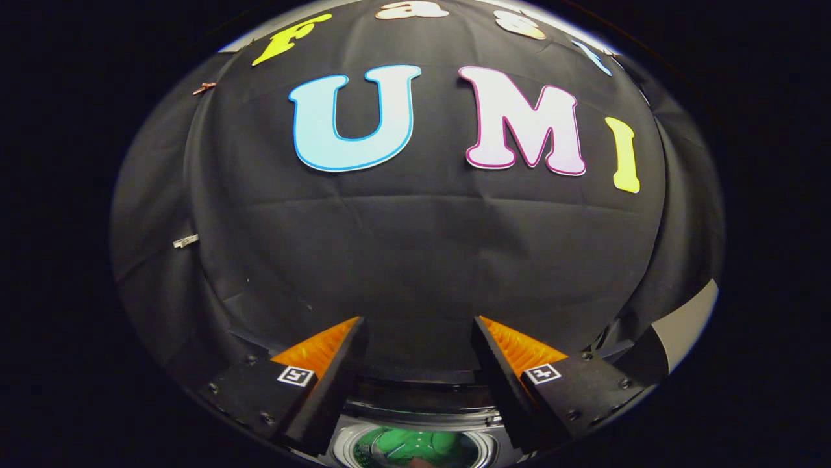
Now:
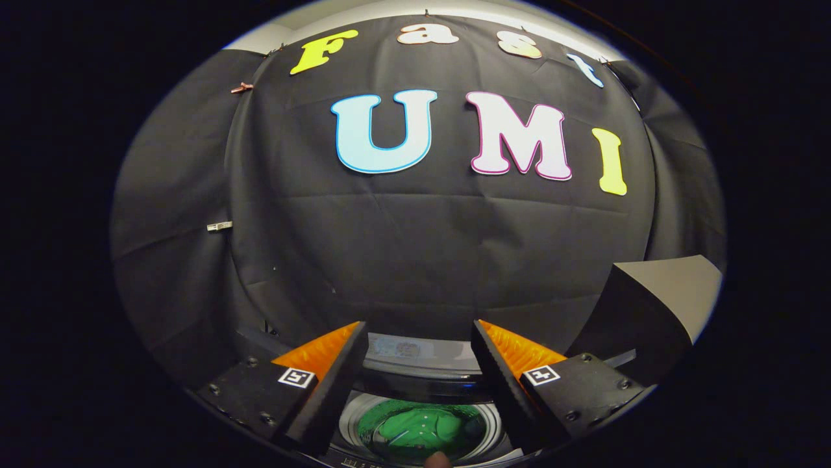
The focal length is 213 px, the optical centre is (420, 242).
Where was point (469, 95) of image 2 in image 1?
[462, 69]
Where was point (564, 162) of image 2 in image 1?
[578, 154]
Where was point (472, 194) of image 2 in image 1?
[468, 194]
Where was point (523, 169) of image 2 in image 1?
[531, 162]
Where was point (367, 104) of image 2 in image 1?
[331, 87]
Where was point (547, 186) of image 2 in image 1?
[558, 182]
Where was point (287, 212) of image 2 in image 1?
[249, 222]
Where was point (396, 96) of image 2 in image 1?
[368, 74]
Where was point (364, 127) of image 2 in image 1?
[327, 114]
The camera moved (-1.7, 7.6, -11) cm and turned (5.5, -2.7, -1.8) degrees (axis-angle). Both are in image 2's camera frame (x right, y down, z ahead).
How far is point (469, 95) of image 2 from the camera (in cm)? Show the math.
In image 1: (462, 69)
Lens distortion: too large to triangulate
Depth by eye ≈ 45.5 cm
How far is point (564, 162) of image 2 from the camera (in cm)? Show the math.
In image 1: (578, 154)
Lens distortion: too large to triangulate
Depth by eye ≈ 49.2 cm
